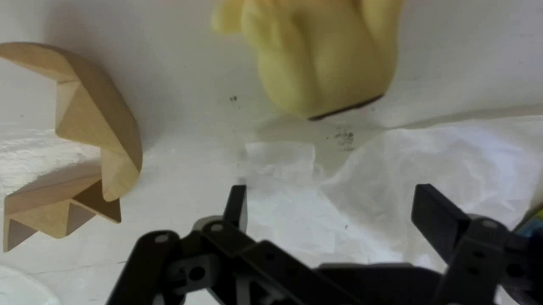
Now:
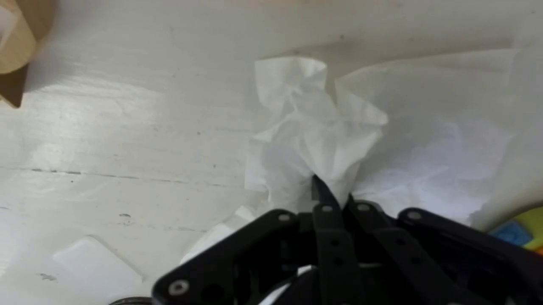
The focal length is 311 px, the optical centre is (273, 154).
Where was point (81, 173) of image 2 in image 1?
hidden
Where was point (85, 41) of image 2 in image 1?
[162, 154]
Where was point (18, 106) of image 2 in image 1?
[119, 221]
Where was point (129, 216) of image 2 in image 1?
hidden
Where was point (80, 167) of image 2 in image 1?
hidden
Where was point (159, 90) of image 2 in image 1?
[226, 177]
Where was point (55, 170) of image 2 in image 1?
hidden
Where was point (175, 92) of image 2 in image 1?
[240, 176]
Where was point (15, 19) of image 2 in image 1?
[122, 161]
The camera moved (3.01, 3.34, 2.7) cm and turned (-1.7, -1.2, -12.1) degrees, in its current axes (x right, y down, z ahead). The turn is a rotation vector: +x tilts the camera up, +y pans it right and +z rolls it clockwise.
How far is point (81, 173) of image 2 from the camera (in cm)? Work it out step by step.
Match in image 1: hidden, so can't triangulate
Estimated depth ≈ 17.8 cm
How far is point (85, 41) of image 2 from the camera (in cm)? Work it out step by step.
Match in image 1: (162, 154)
Lens distortion: small
Corrected for the turn = (162, 154) rotated by (1.7, 1.2, 12.1) degrees = (172, 122)
Shift in x = 172 − 85 = 87 px
Pixels from centre = 172 − 273 = -101 px
Depth = (focal length × move right − pixels from centre × move ahead) / shift = (311 × 3.01 − (-101) × 2.7) / 87 = (936.11 − (-272.7)) / 87 = 1208.81 / 87 = 13.9 cm
